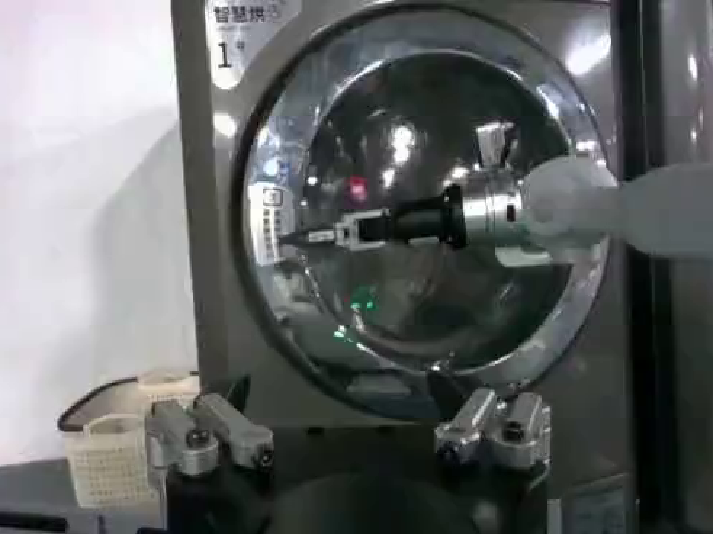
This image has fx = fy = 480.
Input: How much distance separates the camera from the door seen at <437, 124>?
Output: 27.2 inches
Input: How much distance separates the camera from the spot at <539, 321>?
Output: 26.9 inches
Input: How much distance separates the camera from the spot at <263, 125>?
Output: 24.1 inches
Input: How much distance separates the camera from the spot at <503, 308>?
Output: 27.9 inches
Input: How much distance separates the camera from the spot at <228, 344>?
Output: 24.6 inches
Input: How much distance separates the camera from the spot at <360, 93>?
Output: 25.4 inches
